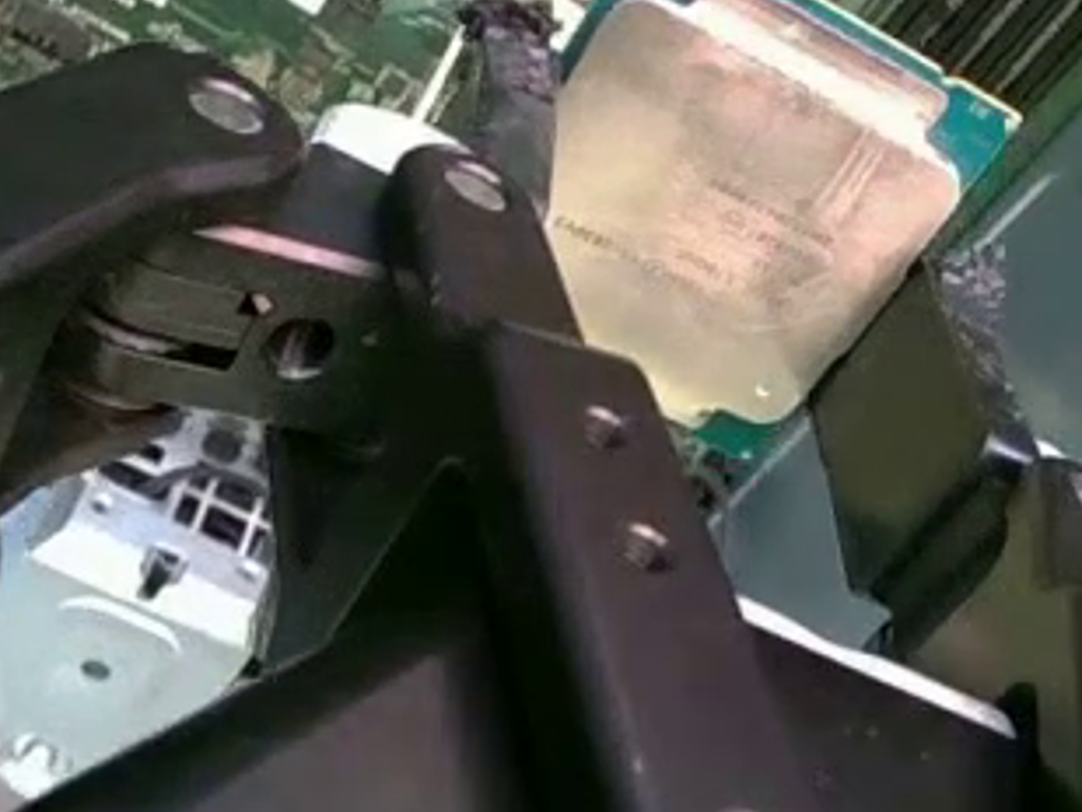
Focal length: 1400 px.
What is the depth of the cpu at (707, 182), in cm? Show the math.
Actual size ≈ 4.2 cm
Edges: (559, 94), (890, 291)
Size in the image = √((890 - 559)² + (291 - 94)²) = 385 px
Distance = focal length × actual size / size in the image = 1400 × 4.2 / 385 = 15.3 cm
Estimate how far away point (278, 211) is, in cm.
10.4
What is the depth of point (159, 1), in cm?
28.8
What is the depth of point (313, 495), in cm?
10.6
